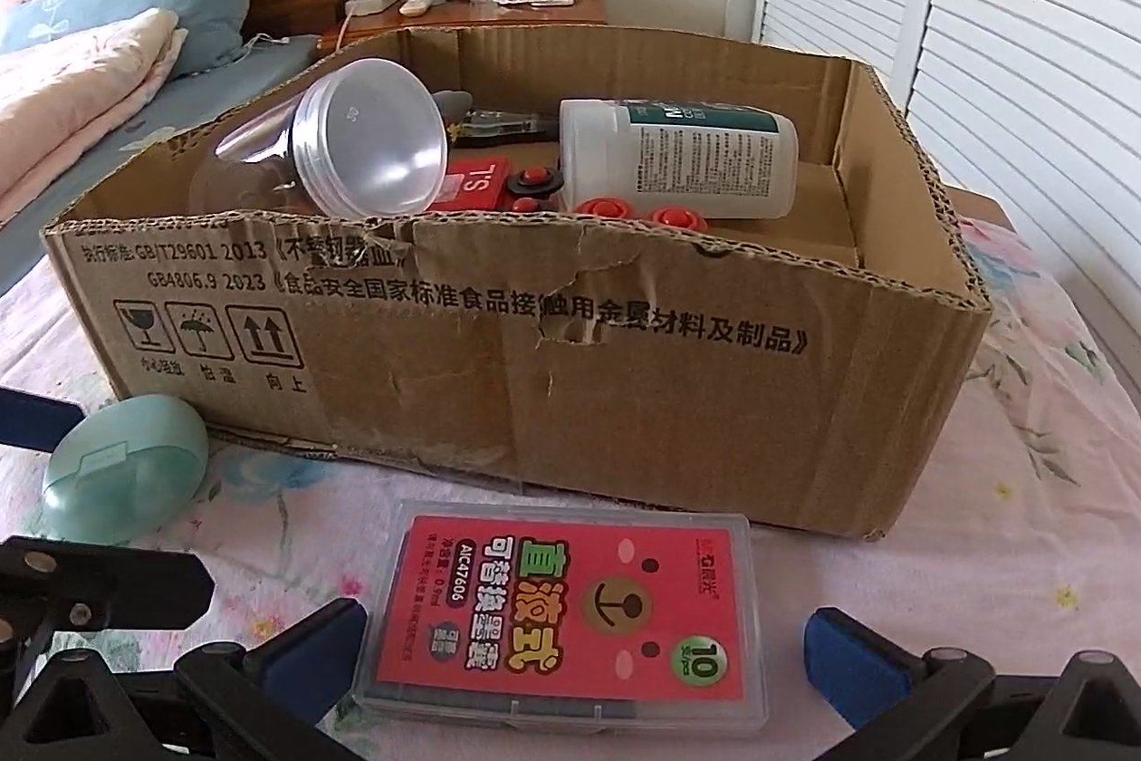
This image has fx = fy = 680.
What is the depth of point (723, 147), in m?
0.216
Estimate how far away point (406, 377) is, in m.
0.156
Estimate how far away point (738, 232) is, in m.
0.239
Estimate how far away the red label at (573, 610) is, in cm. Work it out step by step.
Real size ≈ 7.8 cm
Edges: (389, 601), (737, 618)
Size in the image = √((737 - 389)² + (618 - 601)²) = 348 px
Distance = focal length · real size / size in the image = 680 · 7.8 / 348 = 15.2 cm
